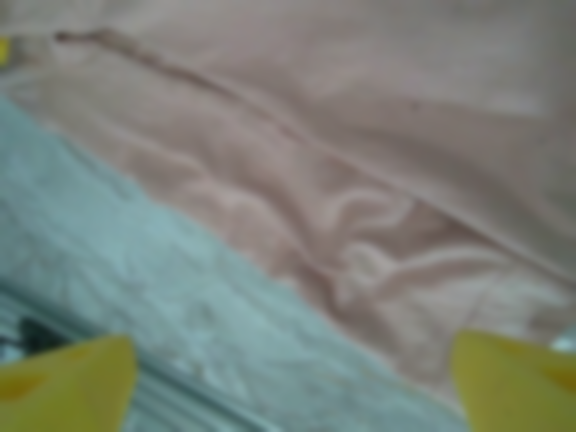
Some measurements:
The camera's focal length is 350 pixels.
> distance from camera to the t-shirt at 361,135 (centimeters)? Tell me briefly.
About 19.8 centimetres.
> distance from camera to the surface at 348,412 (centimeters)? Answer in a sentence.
The surface at 348,412 sits about 25.7 centimetres away.
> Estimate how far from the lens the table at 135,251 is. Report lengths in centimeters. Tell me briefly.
Somewhere near 34.1 centimetres.
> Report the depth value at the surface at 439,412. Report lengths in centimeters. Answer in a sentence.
It's 22.1 centimetres away.
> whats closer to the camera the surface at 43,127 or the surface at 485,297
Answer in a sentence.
That's the surface at 485,297.
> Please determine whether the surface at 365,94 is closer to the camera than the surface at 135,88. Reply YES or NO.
YES
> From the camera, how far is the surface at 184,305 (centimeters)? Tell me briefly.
Somewhere near 32.2 centimetres.
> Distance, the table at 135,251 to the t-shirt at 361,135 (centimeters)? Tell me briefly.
Best guess: 25.1 centimetres.
